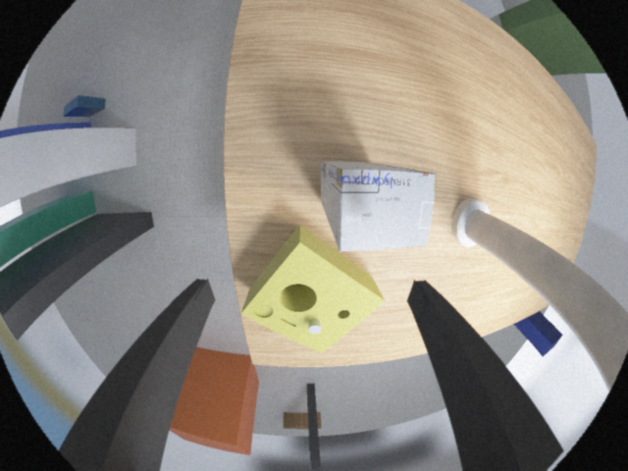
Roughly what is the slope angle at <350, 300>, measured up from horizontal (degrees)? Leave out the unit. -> 0
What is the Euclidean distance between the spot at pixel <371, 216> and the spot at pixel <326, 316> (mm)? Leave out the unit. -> 201
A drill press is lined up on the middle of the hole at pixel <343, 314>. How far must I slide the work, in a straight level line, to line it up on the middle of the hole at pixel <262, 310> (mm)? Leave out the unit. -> 117
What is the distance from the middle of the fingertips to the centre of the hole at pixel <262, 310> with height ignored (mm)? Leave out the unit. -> 151
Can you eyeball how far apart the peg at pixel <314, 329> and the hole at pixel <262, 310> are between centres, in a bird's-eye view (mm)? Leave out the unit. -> 78
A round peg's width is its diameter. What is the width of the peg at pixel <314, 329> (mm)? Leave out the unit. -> 17
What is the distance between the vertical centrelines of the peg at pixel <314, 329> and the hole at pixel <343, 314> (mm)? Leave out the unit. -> 45
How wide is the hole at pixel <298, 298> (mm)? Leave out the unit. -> 50
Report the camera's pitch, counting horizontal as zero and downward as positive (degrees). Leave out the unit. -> 68
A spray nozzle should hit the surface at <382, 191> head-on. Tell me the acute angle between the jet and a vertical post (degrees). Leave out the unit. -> 0
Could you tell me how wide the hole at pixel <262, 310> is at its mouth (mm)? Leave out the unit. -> 31
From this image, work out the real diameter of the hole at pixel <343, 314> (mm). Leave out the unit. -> 19
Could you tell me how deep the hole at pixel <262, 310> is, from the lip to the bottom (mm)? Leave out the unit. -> 5
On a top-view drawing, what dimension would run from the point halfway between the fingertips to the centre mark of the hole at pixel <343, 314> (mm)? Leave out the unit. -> 157
